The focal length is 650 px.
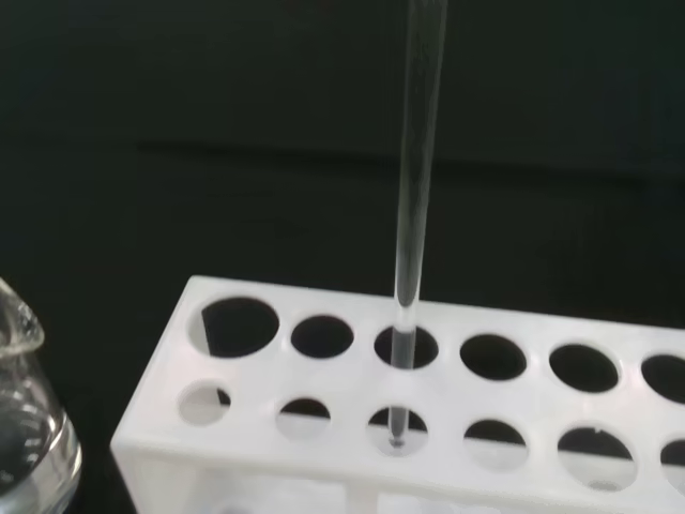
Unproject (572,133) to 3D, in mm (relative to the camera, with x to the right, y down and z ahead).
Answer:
(162, -90, 473)

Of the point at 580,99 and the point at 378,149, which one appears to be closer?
the point at 378,149

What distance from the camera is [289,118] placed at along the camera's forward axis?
488 millimetres

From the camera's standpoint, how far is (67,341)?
1.090 feet

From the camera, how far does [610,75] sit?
0.536 m

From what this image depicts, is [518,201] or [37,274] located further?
[518,201]

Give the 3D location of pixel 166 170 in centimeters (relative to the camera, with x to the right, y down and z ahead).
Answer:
(-12.0, -5.9, 43.9)

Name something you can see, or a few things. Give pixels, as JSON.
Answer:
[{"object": "thin clear glass rod", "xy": [416, 172]}]

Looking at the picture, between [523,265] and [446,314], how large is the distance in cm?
16.1

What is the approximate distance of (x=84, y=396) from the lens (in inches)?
12.12

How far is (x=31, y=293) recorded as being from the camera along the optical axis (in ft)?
1.167

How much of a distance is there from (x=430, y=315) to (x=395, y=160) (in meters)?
0.239

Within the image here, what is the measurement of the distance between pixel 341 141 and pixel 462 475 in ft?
1.047

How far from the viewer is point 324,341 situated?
9.08 inches

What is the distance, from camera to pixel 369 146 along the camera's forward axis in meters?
0.462

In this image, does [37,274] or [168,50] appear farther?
[168,50]

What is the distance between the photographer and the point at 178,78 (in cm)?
53.2

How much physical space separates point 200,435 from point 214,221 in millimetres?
226
